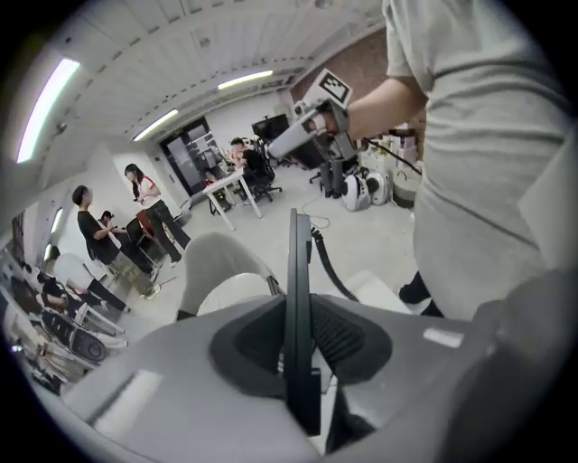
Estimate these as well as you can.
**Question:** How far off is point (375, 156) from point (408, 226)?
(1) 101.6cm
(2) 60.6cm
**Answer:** (1) 101.6cm

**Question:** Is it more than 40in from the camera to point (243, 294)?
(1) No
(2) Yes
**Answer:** (1) No

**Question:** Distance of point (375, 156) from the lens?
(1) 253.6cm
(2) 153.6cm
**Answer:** (2) 153.6cm

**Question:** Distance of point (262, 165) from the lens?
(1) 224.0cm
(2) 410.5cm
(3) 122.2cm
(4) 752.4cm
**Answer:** (1) 224.0cm

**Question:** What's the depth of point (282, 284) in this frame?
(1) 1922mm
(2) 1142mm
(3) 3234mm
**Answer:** (2) 1142mm

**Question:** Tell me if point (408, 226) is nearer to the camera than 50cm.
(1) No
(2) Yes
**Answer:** (1) No

